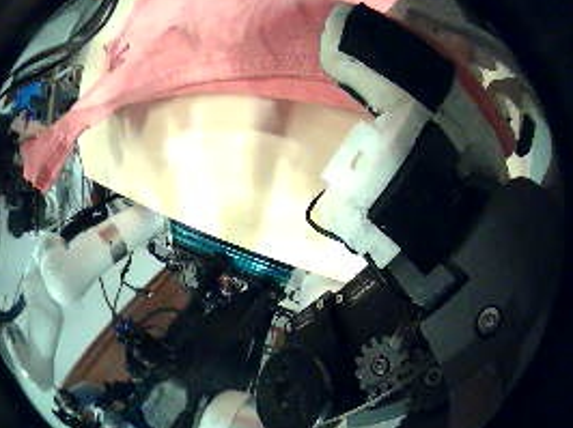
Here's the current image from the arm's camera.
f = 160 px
point (x=272, y=115) z distance from camera: 17.2cm
lens-to-point (x=212, y=263) distance: 34.5cm
sensor-to-point (x=294, y=170) distance: 19.6cm
point (x=149, y=196) distance to camera: 26.4cm
point (x=287, y=229) distance to camera: 23.2cm
